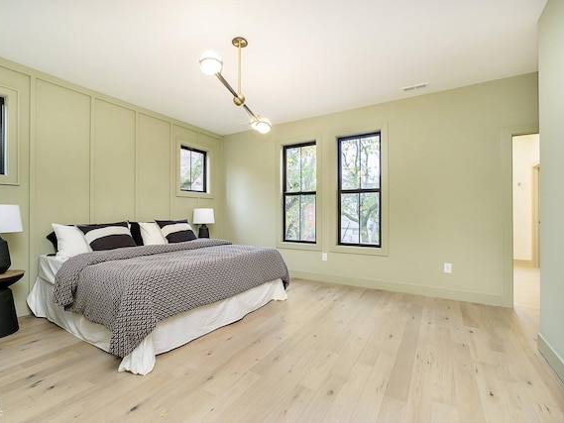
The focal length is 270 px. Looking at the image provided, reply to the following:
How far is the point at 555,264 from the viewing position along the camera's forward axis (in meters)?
1.89

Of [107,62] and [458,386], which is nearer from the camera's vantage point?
[458,386]

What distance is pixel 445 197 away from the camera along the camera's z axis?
11.2 ft

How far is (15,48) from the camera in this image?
8.27 ft

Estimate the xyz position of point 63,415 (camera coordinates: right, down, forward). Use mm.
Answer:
(-1147, 1073, 1427)

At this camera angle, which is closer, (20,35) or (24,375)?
(24,375)

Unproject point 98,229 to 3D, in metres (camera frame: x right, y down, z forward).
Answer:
(-2.06, 0.20, 3.05)

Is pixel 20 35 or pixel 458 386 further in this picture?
pixel 20 35

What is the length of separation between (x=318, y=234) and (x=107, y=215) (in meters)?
2.97

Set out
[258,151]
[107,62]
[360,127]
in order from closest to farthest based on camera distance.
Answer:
[107,62] → [360,127] → [258,151]

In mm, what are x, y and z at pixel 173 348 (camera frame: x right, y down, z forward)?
(-855, 1081, 2155)

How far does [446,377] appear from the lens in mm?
1778

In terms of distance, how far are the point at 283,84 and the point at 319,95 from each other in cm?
57

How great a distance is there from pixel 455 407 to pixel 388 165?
2.89 metres

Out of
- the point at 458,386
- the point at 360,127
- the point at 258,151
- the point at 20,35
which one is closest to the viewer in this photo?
the point at 458,386

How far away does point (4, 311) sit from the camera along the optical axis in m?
2.36

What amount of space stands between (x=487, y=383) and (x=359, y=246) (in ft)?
7.93

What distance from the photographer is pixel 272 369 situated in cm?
188

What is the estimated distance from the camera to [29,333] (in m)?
2.42

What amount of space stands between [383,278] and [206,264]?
252 centimetres

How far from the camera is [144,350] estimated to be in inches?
73.3

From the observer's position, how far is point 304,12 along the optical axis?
2.09 m

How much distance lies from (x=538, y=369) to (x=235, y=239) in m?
4.26
